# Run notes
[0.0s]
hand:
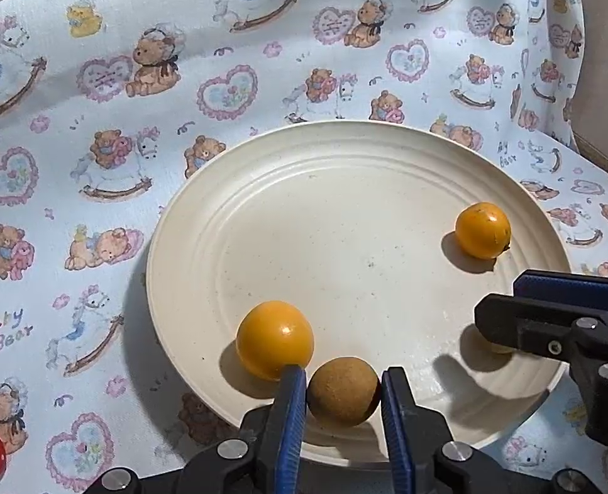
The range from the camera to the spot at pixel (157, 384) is 5.8 inches.
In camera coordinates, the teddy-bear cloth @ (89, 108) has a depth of 6.5 inches.
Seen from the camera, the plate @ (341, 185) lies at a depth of 8.5 inches.
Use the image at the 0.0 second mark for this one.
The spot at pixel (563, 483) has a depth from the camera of 2.1 inches.
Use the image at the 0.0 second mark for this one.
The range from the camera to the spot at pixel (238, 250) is 7.3 inches.
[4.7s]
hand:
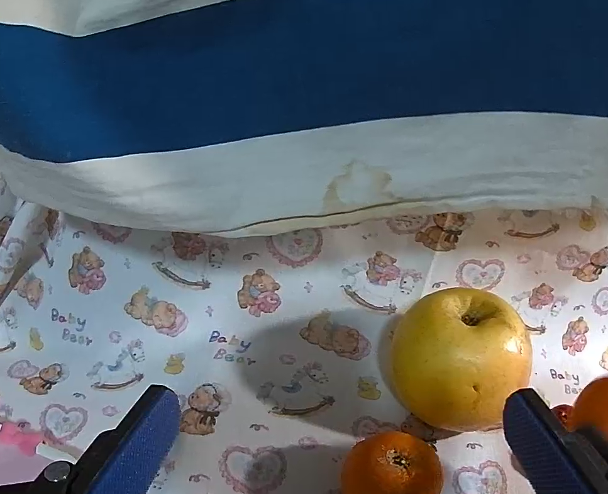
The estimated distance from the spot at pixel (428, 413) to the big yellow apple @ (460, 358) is 1.6 inches.
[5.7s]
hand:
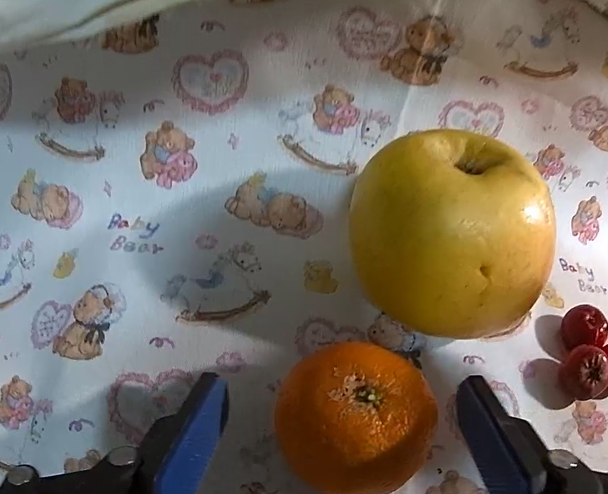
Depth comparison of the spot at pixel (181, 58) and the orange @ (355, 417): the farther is the spot at pixel (181, 58).
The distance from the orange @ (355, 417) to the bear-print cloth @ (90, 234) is 6.4 inches.
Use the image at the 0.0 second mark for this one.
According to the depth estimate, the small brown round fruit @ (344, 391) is 4.3 inches from the camera.
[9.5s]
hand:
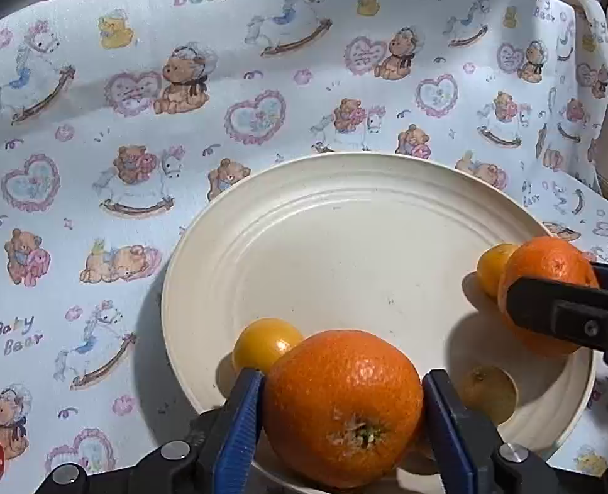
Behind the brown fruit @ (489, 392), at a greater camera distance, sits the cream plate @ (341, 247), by 3.1 inches.
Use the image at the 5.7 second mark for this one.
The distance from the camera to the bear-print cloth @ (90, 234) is 7.2 inches.
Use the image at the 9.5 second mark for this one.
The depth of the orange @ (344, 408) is 3.5 inches.
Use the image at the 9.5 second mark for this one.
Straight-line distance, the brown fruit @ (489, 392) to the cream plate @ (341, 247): 4.1 inches.
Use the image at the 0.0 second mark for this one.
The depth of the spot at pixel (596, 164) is 11.8 inches.
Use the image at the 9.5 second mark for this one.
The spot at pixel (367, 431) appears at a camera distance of 3.5 inches.
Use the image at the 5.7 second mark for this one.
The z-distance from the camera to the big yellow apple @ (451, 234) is 4.5 inches.
